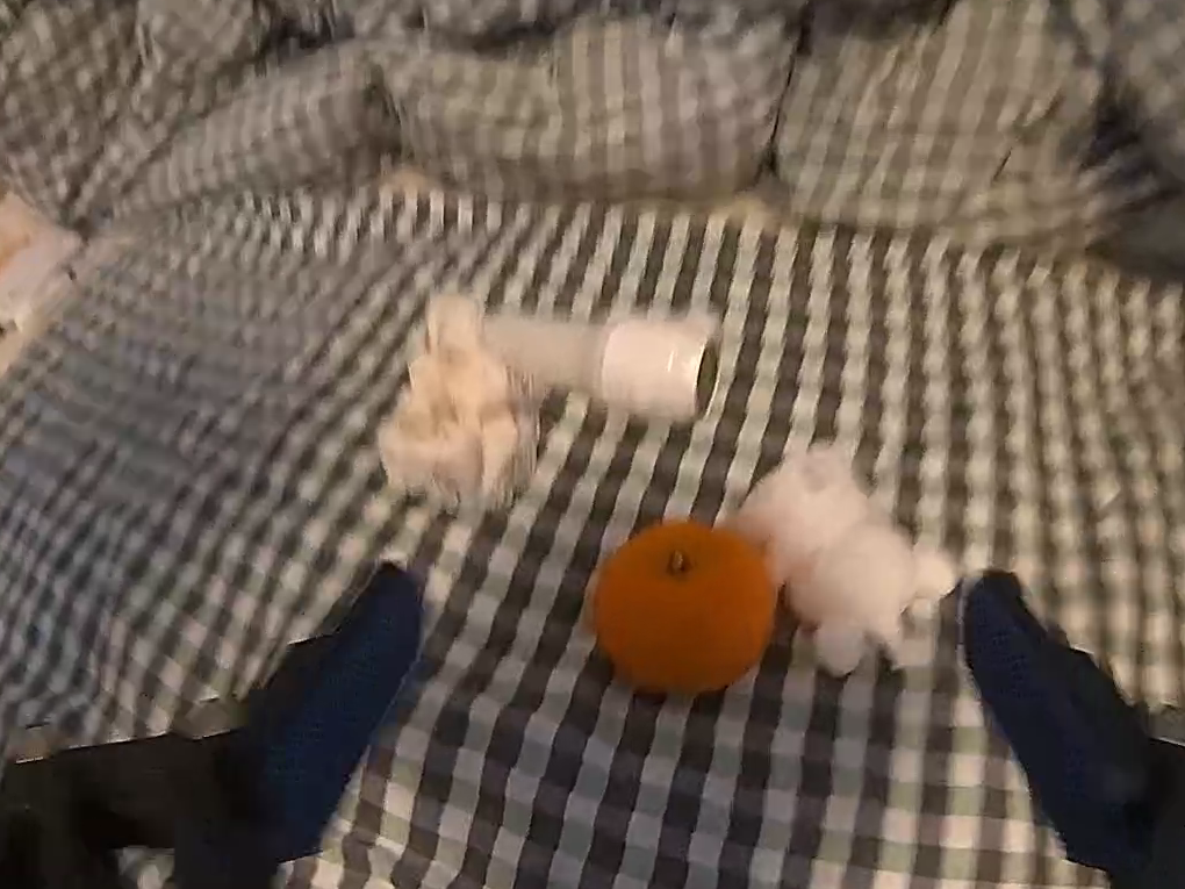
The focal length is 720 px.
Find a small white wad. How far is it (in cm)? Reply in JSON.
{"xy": [847, 558], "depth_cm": 21.6}
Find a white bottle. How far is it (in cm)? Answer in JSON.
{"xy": [615, 360], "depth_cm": 27.5}
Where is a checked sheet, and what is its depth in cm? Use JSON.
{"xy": [696, 872], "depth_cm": 16.9}
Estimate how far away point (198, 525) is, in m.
0.25
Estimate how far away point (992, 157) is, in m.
0.33
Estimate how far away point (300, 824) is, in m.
0.06
